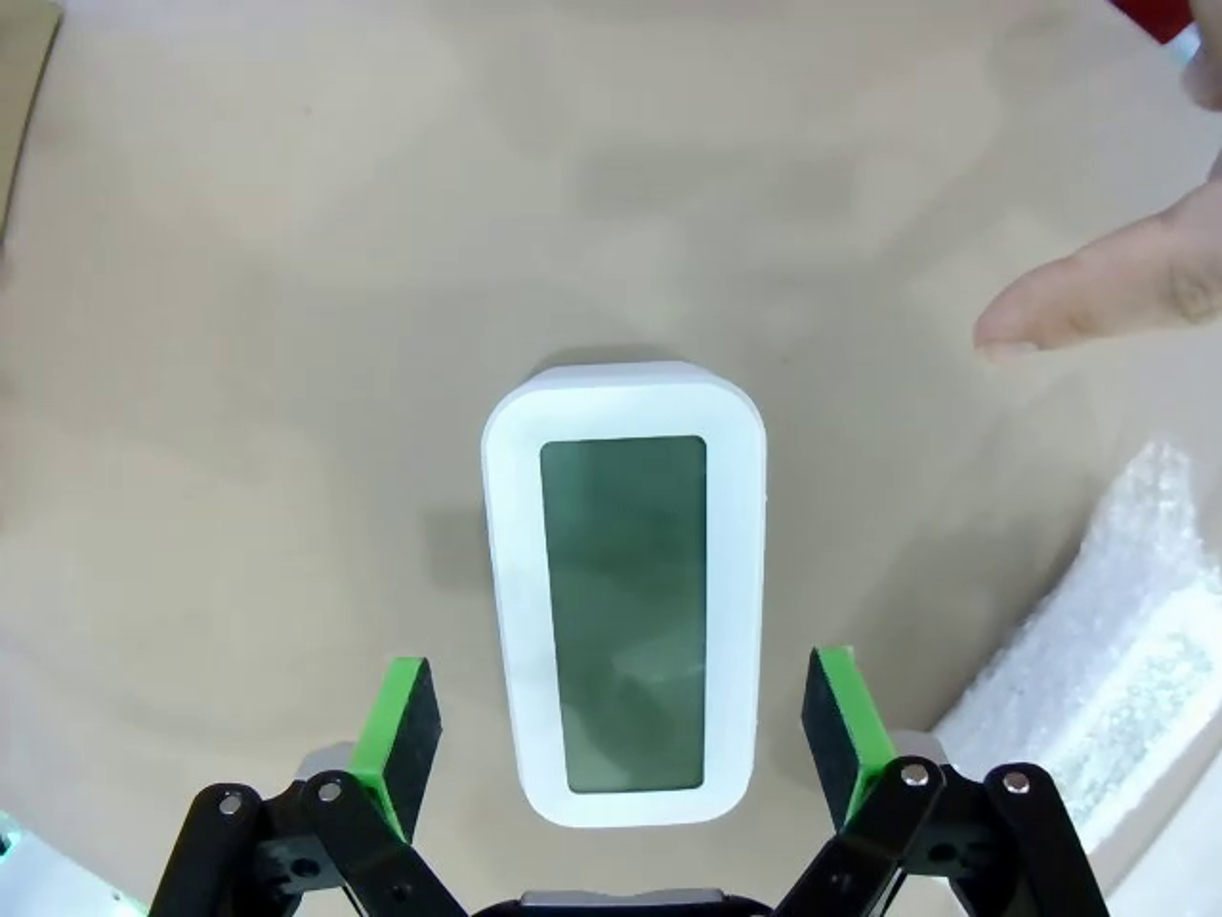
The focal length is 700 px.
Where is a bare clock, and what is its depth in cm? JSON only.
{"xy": [621, 593], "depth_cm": 17.8}
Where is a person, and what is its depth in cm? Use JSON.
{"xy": [1127, 297], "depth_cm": 19.5}
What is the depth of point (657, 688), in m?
0.186
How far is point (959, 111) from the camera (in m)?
0.182
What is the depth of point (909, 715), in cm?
24.0
